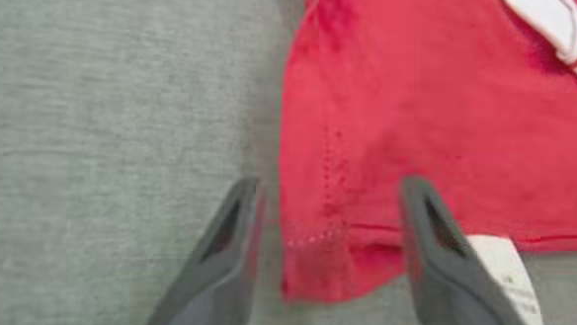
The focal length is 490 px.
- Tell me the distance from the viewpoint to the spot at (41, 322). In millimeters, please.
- 101 millimeters.
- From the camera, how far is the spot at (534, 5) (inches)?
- 7.9 inches.
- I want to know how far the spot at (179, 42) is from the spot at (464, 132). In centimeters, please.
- 10.2 centimeters.
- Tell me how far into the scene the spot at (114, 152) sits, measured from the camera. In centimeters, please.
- 12.2 centimeters.
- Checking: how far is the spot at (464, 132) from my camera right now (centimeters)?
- 17.0 centimeters.
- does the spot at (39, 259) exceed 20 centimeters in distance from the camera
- No.
